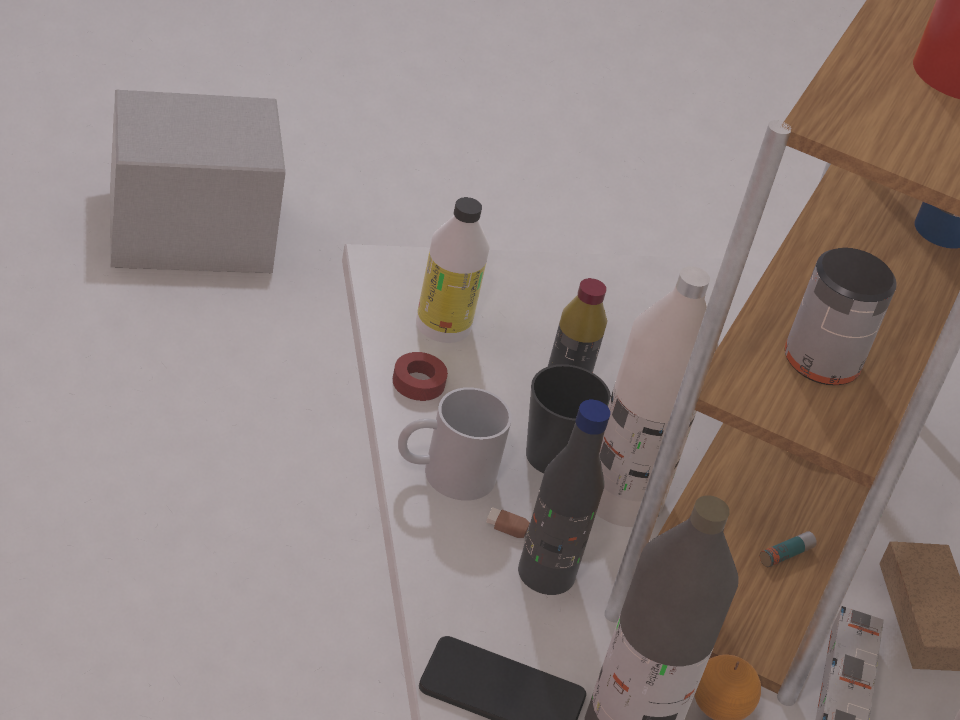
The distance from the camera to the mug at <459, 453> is 1.89 meters.
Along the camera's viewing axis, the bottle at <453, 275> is 2.05 meters out.
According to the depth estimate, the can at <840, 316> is 1.64 meters from the camera.
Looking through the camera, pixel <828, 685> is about 1.79 meters away.
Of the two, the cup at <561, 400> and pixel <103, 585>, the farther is pixel <103, 585>.
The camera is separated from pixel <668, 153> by 3.82 meters.
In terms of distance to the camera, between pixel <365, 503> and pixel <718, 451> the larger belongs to pixel <365, 503>.
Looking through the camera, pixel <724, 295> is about 1.56 meters away.
